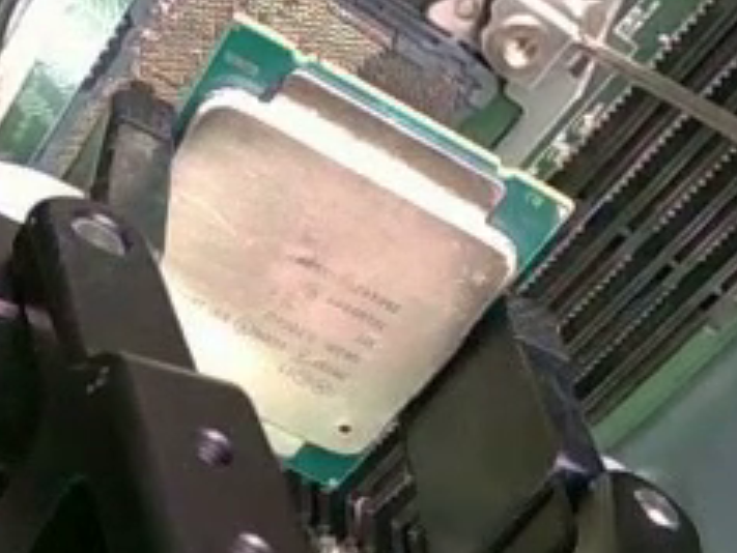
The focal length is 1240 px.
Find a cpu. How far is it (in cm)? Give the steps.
Position in the image: (331, 240)
Endpoints: (172, 168), (455, 349)
Apparent span = sqrt((455 - 172)**2 + (349 - 168)**2) = 336 px
Real span ~ 4.2 cm
Distance from the camera = focal length * real span / apparent span = 1240 * 4.2 / 336 = 15.5 cm
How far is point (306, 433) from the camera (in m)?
0.16
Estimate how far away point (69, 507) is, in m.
0.09
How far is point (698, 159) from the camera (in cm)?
18.6
